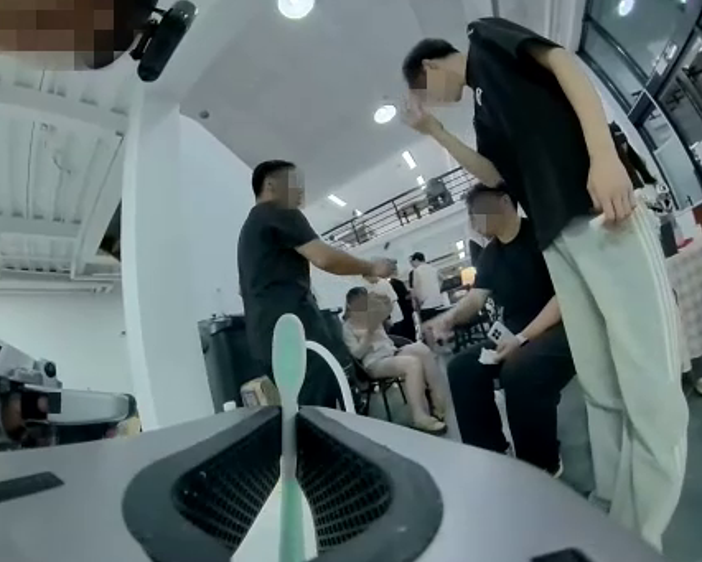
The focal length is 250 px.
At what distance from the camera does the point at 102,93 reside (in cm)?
86.3

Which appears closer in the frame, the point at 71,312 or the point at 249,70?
the point at 71,312

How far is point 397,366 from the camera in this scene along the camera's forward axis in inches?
66.44

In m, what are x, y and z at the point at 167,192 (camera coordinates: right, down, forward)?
(-0.812, -0.422, 0.891)

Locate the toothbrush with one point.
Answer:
[287,366]

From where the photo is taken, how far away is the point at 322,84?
167.73 inches

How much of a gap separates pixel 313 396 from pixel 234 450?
831 millimetres

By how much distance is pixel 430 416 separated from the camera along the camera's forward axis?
1.606 metres

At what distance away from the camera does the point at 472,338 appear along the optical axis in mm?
3438

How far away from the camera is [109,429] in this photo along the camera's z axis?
133mm

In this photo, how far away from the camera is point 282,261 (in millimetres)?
890

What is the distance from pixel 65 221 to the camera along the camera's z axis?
1.557 m

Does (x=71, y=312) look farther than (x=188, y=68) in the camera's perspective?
Yes

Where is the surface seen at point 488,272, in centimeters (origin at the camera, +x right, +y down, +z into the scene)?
(71.0, -4.3, 126.2)

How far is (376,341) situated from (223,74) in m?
5.079

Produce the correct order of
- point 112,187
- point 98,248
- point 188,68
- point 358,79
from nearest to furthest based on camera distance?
1. point 188,68
2. point 112,187
3. point 98,248
4. point 358,79

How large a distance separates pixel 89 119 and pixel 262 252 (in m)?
1.605

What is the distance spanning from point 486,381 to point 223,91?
568.9 cm
